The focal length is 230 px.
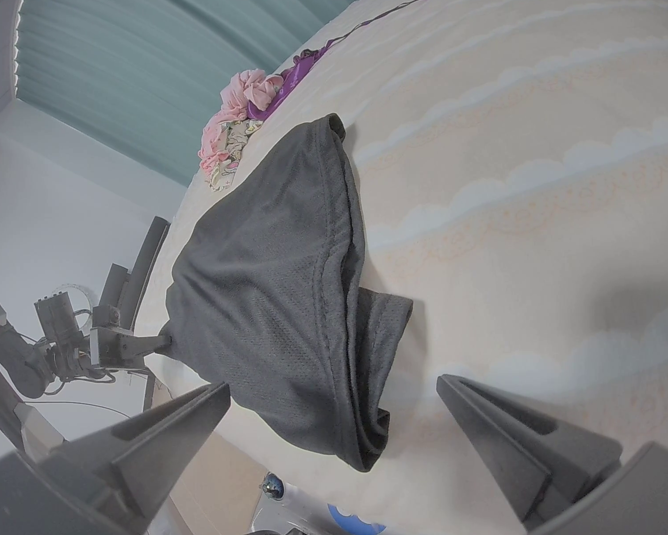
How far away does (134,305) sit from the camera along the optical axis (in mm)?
1709

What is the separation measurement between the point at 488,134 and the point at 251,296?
0.165 meters

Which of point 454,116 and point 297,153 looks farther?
point 297,153

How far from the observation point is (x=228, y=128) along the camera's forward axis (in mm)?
453

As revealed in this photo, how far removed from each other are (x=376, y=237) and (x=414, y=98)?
120 mm

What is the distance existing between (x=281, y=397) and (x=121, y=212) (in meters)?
2.976

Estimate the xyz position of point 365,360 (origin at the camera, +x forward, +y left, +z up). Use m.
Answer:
(0.091, -0.013, -0.038)

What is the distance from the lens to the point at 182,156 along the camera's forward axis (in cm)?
185.9

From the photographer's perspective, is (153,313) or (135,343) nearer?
(135,343)

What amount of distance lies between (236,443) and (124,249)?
2.812 m

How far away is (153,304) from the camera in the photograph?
59.1 cm

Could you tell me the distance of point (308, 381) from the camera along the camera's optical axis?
0.095m

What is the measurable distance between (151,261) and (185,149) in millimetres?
1149

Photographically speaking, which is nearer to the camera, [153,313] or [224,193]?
[224,193]

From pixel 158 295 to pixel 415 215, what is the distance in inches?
29.04

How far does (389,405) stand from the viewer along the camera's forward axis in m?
0.083

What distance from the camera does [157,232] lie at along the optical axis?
1999 mm

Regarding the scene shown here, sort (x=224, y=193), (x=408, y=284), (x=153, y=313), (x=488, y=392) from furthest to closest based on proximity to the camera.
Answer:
(x=153, y=313)
(x=224, y=193)
(x=408, y=284)
(x=488, y=392)

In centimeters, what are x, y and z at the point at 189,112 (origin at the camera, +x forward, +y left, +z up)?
(144.4, 115.9, 125.7)

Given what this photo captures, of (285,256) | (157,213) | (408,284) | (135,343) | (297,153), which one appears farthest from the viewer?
(157,213)

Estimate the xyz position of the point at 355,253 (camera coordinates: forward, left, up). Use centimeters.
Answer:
(12.3, -1.2, 0.8)

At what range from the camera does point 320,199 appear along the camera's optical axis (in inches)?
5.78

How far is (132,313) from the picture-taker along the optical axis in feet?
5.518
